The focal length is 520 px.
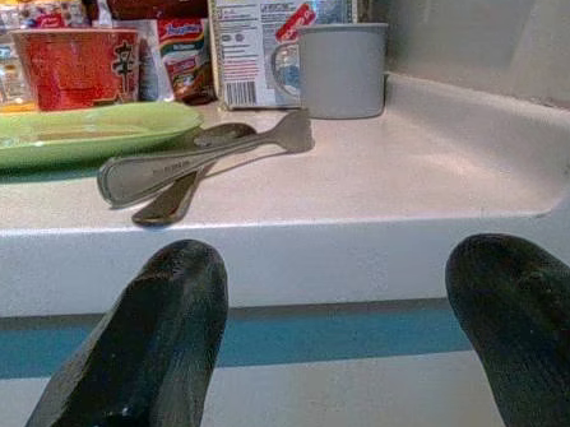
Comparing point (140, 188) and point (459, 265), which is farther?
point (140, 188)

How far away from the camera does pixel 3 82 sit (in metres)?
0.593

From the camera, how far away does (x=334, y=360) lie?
0.227 meters

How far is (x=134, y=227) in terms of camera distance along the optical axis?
0.195 m

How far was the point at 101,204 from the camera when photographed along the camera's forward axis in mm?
221

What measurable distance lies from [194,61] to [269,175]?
390 millimetres

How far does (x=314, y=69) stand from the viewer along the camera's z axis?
0.464 meters

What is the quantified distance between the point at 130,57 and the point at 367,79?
25.4cm

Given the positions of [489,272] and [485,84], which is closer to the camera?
[489,272]

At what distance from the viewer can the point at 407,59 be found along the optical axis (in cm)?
45.7

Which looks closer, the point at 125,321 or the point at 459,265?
the point at 125,321

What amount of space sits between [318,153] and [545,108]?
130 millimetres

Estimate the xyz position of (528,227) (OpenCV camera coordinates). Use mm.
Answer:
(96, 6, 197)

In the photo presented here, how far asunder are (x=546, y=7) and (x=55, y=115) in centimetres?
38.7

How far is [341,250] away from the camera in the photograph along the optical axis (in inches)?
7.72

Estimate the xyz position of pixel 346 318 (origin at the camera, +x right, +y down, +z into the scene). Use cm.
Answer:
(2.6, 4.5, 21.8)

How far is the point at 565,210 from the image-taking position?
0.196 meters

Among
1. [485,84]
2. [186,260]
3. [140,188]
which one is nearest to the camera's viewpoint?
[186,260]

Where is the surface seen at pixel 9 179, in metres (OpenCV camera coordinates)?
(-0.140, -0.017, 0.266)

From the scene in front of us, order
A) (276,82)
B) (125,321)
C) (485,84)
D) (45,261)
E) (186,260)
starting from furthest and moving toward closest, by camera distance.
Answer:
(276,82) > (485,84) > (45,261) > (186,260) > (125,321)

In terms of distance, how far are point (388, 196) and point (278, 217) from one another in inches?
1.99

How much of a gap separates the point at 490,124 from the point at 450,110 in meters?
0.060

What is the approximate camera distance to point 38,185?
25.0 cm
